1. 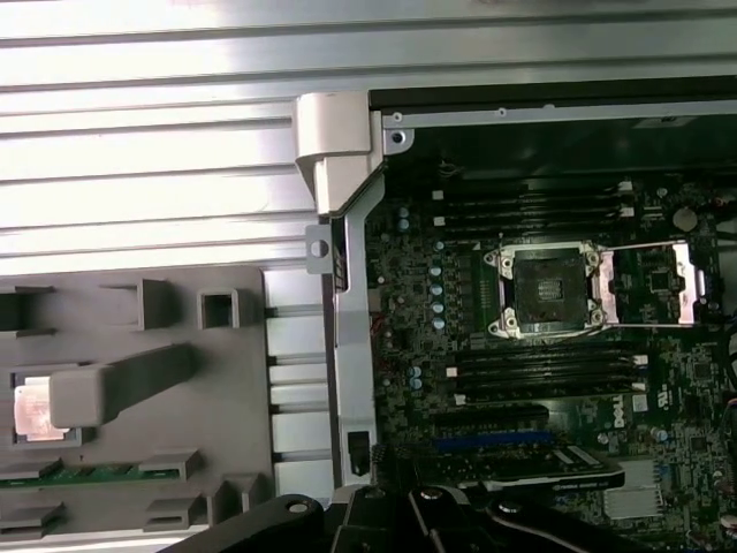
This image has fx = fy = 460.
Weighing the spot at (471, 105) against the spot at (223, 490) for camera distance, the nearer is the spot at (471, 105).
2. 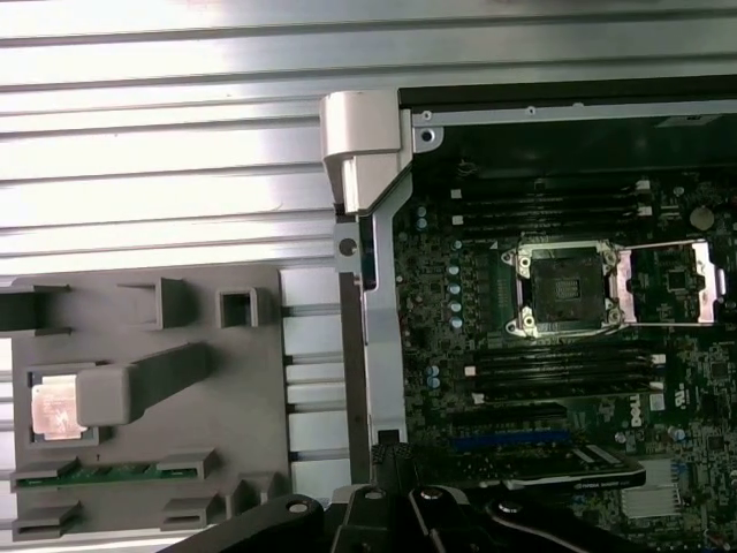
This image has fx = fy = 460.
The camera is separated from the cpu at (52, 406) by 35 centimetres.
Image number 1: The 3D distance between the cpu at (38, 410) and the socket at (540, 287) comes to 40 centimetres.
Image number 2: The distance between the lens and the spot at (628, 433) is 36 centimetres.
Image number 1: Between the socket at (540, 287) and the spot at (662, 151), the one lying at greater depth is the socket at (540, 287).
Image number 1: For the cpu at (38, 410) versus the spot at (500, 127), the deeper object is the cpu at (38, 410).
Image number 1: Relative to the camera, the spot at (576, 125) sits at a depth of 23 centimetres.
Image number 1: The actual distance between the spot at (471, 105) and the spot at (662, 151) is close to 17 centimetres.
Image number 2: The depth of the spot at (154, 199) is 38 centimetres.
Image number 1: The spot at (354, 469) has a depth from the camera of 21 centimetres.
